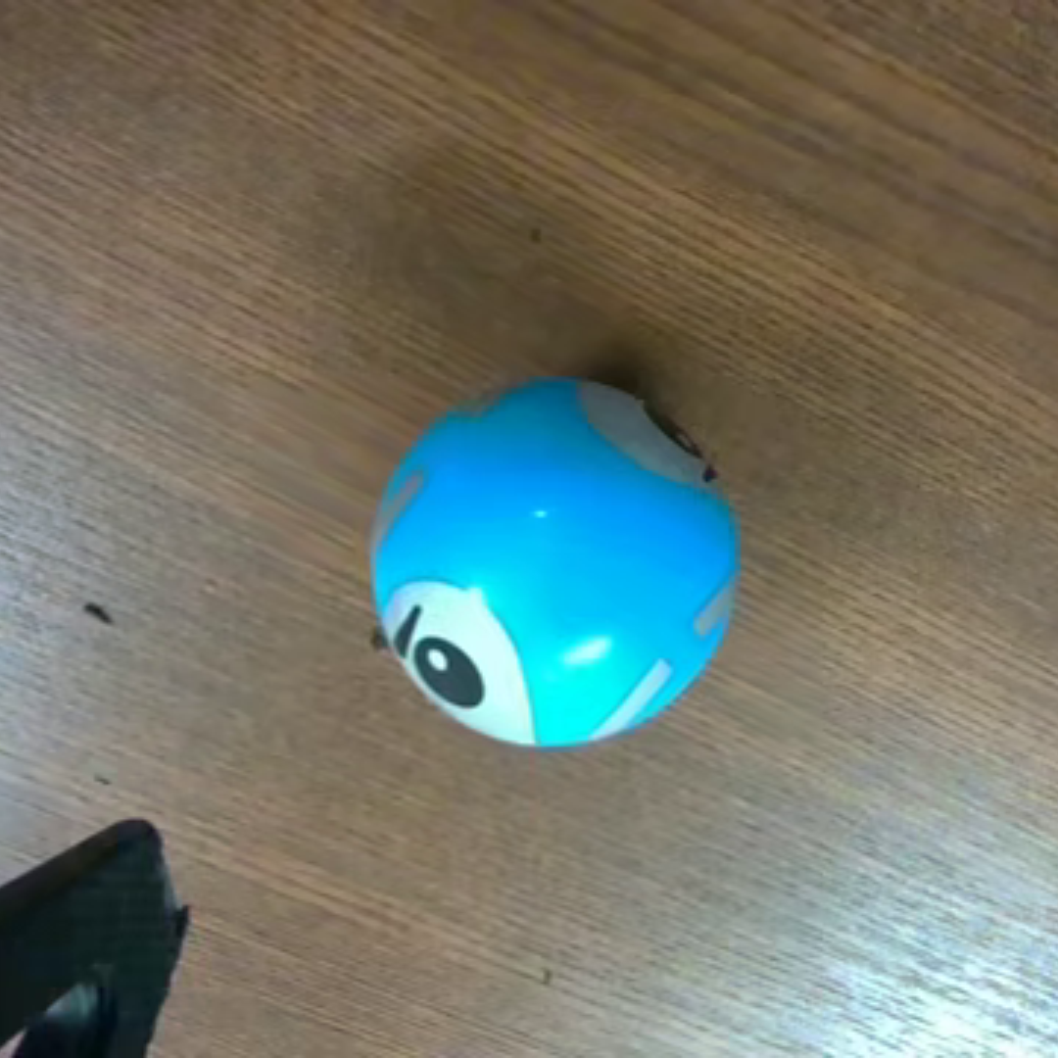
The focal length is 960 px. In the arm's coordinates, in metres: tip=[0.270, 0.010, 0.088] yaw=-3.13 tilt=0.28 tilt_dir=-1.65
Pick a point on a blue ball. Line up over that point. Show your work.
Blue ball: pixel (551, 559)
Where the gripper would land: (625, 700)
Gap right in the picture ≈ -0.011 m
Gap up in the picture ≈ 0.022 m
Picture right, in the arm's axes = (cos(yaw), sin(yaw)) = (cos(-3.13), sin(-3.13)) = (-1.000, -0.012)
Picture up, in the arm's axes = (-sin(yaw), cos(yaw)) = (0.012, -1.000)
Move = gap right · picture right + gap up · picture up = -0.011 · (-1.000, -0.012) + 0.022 · (0.012, -1.000) = (0.011, -0.022) m
Goal = tip + move = (0.270, 0.010) + (0.011, -0.022) = (0.281, -0.012) m
Length of the move = √(0.011² + (-0.022)²) = 0.025 m
Lined up before the move (within 0.02 m)? 0.025 ≥ 0.02, so no
